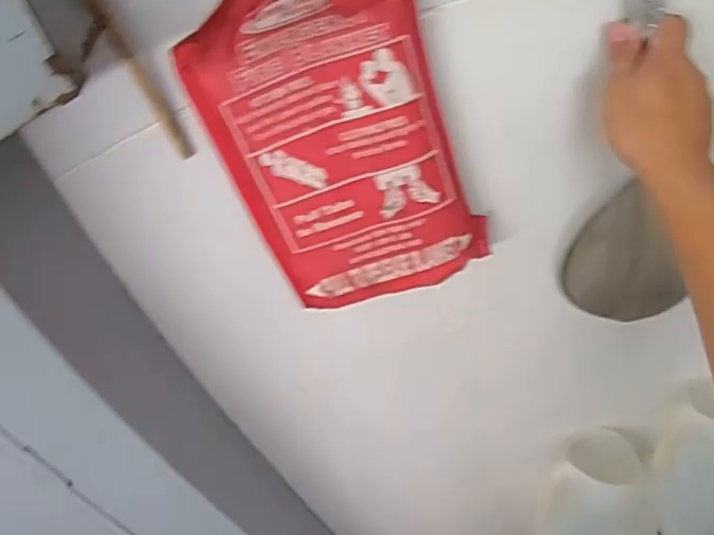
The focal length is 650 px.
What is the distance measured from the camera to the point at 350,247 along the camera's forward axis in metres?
0.491

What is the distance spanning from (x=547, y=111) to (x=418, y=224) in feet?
0.447

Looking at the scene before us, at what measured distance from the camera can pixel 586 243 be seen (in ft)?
1.811

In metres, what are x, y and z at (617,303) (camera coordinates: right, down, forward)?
(0.248, 0.031, 0.588)

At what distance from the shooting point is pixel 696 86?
40.6 centimetres

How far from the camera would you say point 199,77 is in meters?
0.400

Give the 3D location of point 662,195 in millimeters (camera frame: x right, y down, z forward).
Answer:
(191, -50, 382)

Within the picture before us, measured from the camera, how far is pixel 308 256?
19.49 inches

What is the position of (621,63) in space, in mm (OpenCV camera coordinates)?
(181, -151, 424)

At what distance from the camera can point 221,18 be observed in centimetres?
38.5

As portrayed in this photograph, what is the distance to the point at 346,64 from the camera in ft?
1.327

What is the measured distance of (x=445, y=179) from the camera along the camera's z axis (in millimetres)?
468

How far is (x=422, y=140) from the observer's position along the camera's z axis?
0.443 meters
